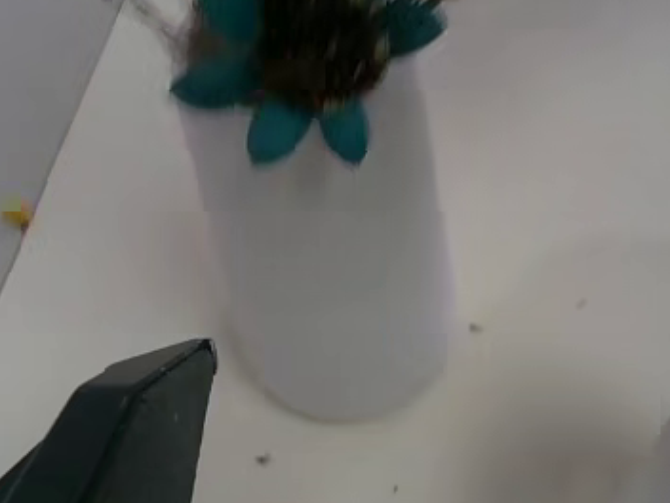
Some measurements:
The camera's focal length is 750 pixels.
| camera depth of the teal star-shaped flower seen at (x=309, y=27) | 0.155 m. |
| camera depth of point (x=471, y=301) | 0.295 m. |
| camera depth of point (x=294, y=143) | 0.158 m. |
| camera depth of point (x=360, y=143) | 0.161 m. |
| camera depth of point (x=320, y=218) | 0.182 m. |
